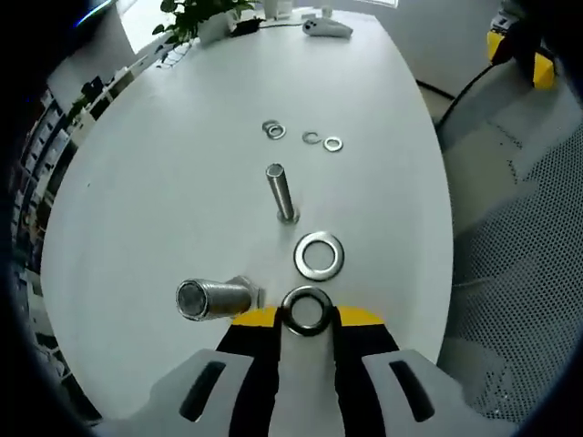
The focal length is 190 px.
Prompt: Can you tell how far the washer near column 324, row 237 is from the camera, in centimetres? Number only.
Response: 14.6

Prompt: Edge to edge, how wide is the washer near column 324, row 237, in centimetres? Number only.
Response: 3.7

